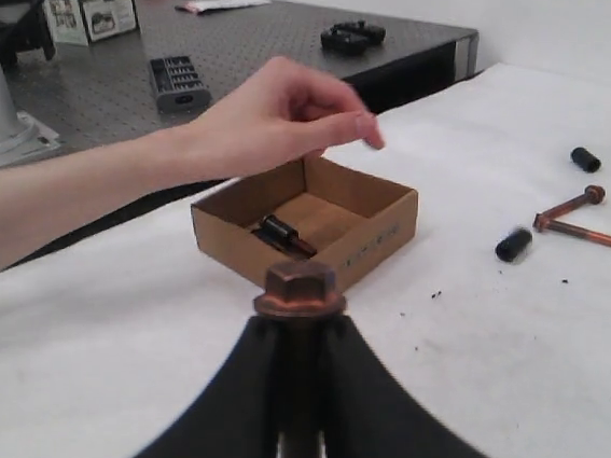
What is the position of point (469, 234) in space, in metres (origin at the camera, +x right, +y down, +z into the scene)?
(0.156, 0.005, 0.514)

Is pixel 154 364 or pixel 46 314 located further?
pixel 46 314

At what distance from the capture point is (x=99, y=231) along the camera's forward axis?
571 mm

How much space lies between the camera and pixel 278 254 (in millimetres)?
428

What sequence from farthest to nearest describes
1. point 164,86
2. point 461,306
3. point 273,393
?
point 164,86 → point 461,306 → point 273,393

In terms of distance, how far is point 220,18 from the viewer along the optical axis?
1186 mm

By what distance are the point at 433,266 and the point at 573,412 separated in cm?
16.3

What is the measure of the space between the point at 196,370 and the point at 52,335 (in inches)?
5.07

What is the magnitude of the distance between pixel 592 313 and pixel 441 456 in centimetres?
40.6

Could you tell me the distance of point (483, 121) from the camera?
0.749 meters

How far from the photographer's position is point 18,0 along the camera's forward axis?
2.718ft

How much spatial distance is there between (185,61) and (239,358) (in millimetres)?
786

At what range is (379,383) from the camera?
87 mm

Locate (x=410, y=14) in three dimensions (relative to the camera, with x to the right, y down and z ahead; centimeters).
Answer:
(21.3, -43.7, 107.8)

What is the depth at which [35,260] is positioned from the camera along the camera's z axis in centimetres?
51.3

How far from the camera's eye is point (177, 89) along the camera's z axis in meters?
0.687

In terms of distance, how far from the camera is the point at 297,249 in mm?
492

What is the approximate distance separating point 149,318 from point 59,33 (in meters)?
0.831

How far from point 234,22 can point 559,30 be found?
64.3 centimetres

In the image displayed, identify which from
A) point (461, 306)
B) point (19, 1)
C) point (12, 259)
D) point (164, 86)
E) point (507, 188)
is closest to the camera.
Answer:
point (12, 259)

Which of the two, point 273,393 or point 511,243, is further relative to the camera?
point 511,243

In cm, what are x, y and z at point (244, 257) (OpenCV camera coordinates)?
(-5.3, 2.4, 46.1)

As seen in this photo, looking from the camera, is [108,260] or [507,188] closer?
[108,260]
